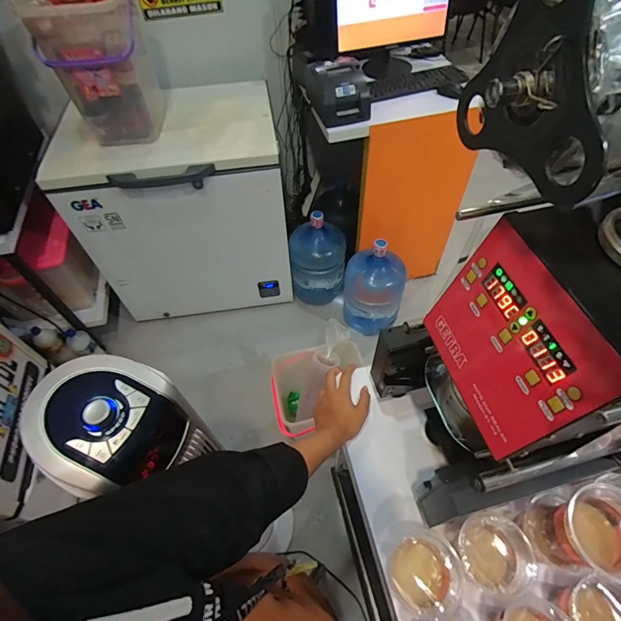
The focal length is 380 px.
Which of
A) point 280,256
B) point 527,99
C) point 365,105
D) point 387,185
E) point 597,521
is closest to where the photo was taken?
point 527,99

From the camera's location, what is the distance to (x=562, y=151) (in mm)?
263

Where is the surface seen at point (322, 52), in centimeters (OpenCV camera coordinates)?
(4.5, -97.7, 142.5)

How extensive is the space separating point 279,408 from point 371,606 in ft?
2.156

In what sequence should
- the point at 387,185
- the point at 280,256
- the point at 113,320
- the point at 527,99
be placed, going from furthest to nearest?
the point at 113,320 > the point at 280,256 > the point at 387,185 > the point at 527,99

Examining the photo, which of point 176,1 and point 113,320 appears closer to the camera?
point 176,1

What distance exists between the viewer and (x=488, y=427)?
0.389 metres

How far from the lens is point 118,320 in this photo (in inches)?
76.12

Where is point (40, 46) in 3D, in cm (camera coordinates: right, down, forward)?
(-81.1, -79.1, 112.9)

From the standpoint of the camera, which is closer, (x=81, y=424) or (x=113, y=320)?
(x=81, y=424)

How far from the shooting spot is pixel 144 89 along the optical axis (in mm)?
1261

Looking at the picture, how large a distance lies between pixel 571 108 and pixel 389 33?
1.506 m

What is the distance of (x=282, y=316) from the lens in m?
1.801

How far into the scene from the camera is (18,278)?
4.884ft

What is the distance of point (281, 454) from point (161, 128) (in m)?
1.343

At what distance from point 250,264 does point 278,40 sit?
96.0cm

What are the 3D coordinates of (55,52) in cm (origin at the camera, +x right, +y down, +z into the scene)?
(-79.3, -80.5, 117.4)

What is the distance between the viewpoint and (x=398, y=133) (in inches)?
51.90

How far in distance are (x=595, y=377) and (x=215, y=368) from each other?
1.626 m

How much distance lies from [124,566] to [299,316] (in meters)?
1.548

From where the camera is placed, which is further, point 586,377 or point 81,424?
point 81,424

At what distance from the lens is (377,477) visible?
0.617m

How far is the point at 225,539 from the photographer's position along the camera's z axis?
1.225 ft
